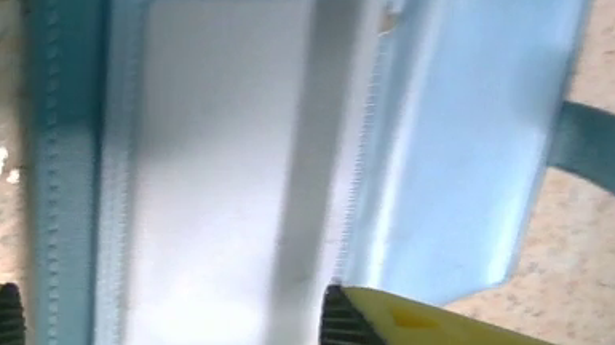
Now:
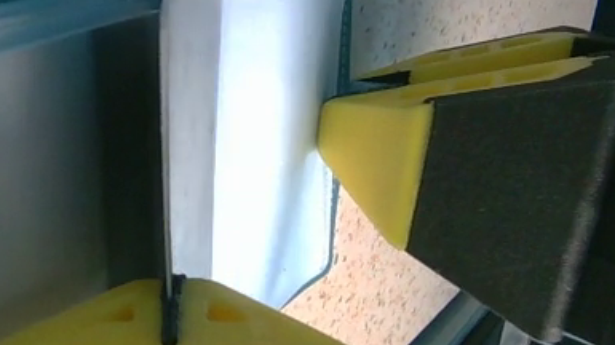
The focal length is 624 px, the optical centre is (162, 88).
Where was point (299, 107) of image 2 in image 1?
[524, 105]
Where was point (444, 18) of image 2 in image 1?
out of view
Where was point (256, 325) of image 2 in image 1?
on the gripper
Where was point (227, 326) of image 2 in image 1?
on the gripper
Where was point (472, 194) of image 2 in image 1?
out of view
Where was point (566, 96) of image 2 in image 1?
out of view
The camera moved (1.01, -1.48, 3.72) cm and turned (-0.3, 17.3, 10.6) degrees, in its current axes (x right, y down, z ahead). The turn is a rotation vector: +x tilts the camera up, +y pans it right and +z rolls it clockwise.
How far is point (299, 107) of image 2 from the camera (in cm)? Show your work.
In image 1: (524, 105)
Lens distortion: small
Corrected for the turn = (524, 105) rotated by (0.3, -17.3, -10.6) degrees = (302, 57)
Shift in y = 57 - 107 = -50 px
Pixels from centre = 57 - 88 = -31 px
Depth = (focal length · move down - pixels from centre · move ahead) / shift = (624 · (-1.48) - (-31) · 3.72) / (-50) = (-923.52 - (-115.32)) / (-50) = -808.2 / (-50) = 16.2 cm
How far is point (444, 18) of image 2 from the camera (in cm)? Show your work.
In image 1: out of view, so can't triangulate
Depth by eye ≈ 24.3 cm
